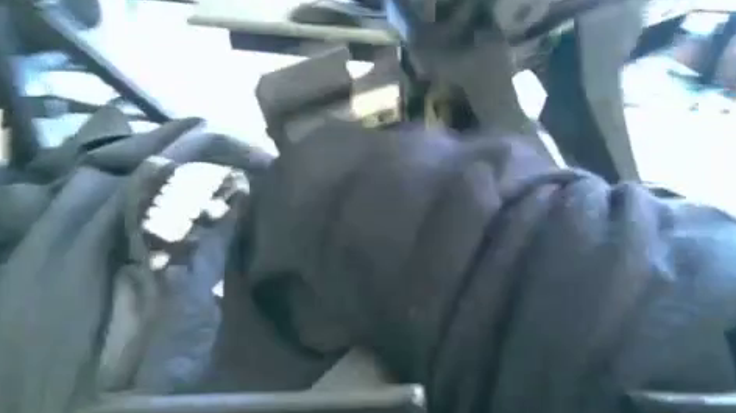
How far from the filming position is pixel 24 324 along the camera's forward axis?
304 mm

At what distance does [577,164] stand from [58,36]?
420 mm

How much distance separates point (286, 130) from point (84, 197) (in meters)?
0.260

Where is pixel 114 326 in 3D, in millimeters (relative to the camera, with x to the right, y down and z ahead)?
(-145, 69, 301)

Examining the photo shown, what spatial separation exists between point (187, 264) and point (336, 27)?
60.7 cm

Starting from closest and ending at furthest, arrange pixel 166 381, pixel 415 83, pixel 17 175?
1. pixel 415 83
2. pixel 166 381
3. pixel 17 175

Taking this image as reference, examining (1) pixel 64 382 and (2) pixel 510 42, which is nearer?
(2) pixel 510 42

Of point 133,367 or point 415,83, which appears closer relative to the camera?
point 415,83

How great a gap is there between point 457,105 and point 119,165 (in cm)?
30.8

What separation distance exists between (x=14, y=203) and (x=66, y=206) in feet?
0.154

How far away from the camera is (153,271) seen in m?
0.321

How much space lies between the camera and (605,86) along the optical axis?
164 millimetres

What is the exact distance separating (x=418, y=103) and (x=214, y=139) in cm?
25.8

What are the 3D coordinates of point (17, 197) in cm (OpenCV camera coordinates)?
(-24.3, -0.7, 36.8)

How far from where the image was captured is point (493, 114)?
160mm

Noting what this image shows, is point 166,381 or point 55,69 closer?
point 166,381

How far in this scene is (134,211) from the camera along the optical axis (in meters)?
0.332

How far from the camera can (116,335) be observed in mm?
298

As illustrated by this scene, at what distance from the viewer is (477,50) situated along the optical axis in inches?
6.36

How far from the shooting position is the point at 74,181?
0.368 m

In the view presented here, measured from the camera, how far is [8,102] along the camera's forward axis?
17.43 inches

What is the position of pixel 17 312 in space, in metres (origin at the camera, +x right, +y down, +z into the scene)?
(-0.203, 0.062, 0.308)

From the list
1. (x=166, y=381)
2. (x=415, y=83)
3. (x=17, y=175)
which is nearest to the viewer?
(x=415, y=83)
